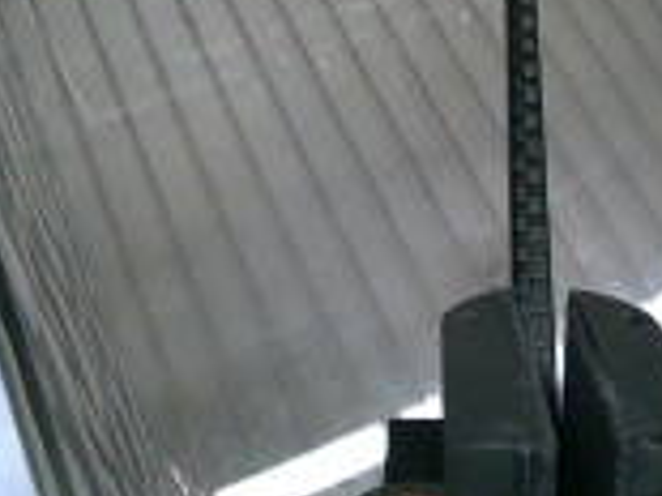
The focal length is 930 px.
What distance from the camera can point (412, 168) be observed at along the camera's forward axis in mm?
198

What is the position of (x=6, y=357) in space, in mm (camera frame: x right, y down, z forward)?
(-33, 12, 102)

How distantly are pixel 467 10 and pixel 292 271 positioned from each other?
7.7cm

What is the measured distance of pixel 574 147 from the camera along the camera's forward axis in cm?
19.8

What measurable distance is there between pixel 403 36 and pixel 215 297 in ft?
0.247

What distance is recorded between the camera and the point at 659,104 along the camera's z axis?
7.94 inches

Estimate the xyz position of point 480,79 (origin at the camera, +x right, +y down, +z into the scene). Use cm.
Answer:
(3.4, -3.8, 20.8)

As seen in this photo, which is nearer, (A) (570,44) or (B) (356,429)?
(B) (356,429)

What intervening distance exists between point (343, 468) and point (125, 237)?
6.6 cm

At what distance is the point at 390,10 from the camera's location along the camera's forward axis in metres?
0.219

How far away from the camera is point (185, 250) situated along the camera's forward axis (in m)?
0.193

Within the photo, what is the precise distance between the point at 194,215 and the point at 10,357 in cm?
9.7

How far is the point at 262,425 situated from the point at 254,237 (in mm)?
40

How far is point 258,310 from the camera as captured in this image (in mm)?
186

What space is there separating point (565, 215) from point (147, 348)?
0.088 m

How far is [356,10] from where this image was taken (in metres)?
0.219

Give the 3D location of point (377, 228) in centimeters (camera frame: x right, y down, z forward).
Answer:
(1.0, -0.4, 19.2)

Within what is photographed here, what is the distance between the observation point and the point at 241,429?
17.4 centimetres

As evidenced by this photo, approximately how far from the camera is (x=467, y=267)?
18.6 cm

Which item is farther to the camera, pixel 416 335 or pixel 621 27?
pixel 621 27
